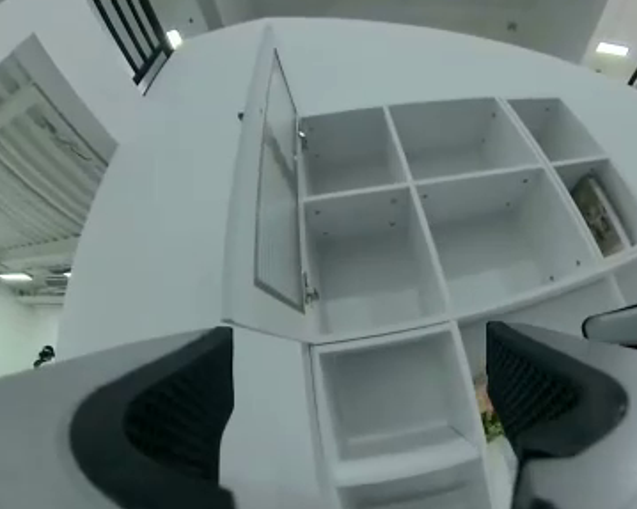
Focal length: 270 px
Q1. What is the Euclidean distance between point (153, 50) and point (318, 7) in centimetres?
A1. I get 316.3 cm.

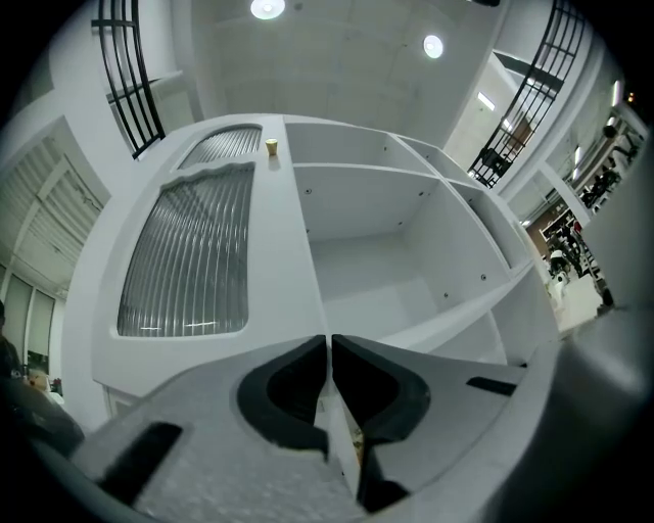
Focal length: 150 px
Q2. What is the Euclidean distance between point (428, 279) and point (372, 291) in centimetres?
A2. I get 20.6 cm.

